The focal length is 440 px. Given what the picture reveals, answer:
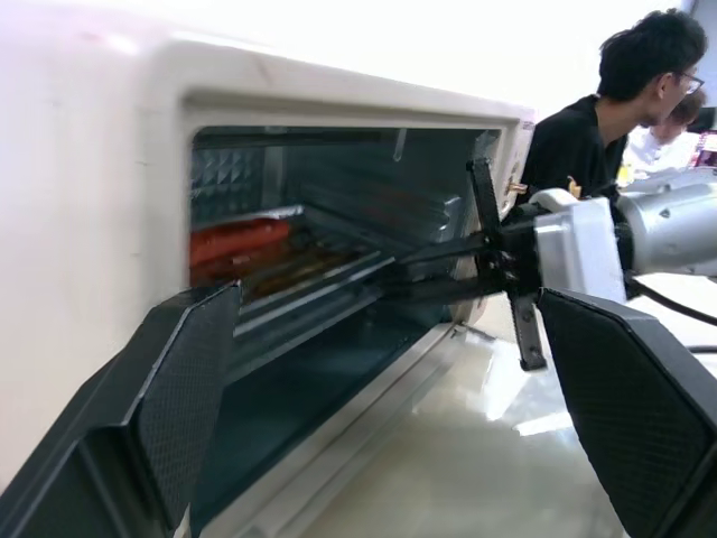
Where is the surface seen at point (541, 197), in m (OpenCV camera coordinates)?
(0.101, -0.040, 0.243)

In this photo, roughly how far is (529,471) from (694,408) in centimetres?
23.0

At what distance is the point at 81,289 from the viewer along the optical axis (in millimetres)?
107

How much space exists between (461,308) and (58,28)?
1.120 feet

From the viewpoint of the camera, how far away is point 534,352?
24.9 cm

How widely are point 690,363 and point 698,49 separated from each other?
3.907 feet

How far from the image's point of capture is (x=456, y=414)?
29.1cm

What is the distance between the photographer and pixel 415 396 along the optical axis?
0.968 ft

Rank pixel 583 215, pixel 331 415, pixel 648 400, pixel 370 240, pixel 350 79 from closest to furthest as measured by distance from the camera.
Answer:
pixel 648 400 < pixel 350 79 < pixel 583 215 < pixel 331 415 < pixel 370 240

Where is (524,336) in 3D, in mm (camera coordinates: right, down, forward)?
(93, 37, 246)

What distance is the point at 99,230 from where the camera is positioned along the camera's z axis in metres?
0.101

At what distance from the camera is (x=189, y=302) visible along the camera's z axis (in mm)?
84

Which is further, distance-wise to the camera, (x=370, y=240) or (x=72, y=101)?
(x=370, y=240)

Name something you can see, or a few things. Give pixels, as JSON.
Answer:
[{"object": "dark shirt", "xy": [594, 128]}]

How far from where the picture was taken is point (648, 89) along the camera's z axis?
0.975 metres

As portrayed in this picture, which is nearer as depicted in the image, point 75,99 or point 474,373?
point 75,99

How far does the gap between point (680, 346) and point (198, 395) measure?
0.263ft

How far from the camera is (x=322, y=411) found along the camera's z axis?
262 mm
